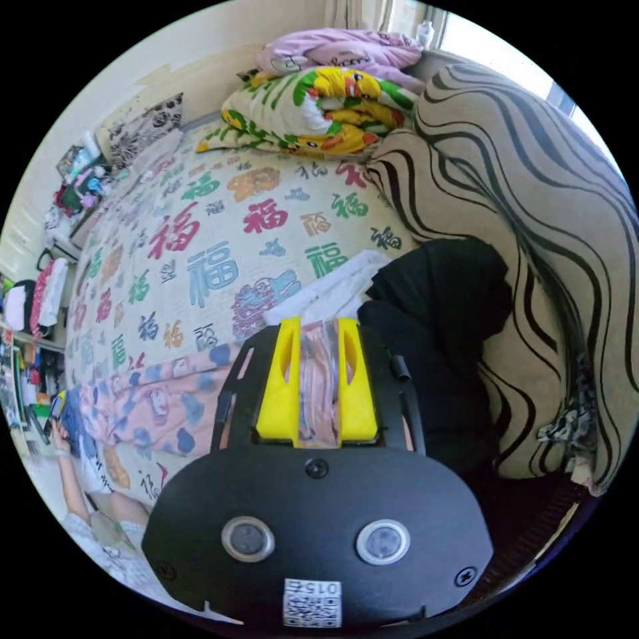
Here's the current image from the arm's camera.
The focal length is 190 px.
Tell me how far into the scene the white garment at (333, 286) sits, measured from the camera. Roughly 29.3 cm from the viewpoint.
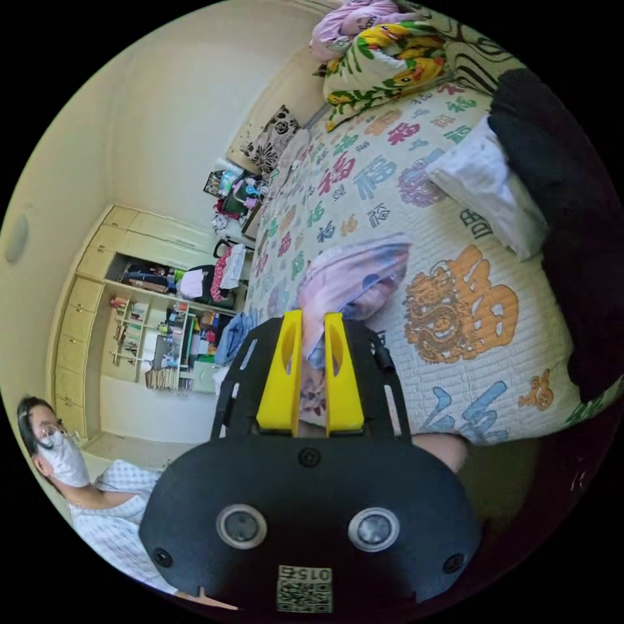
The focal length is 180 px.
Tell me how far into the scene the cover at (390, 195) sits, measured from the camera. Roughly 30.2 cm from the viewpoint.
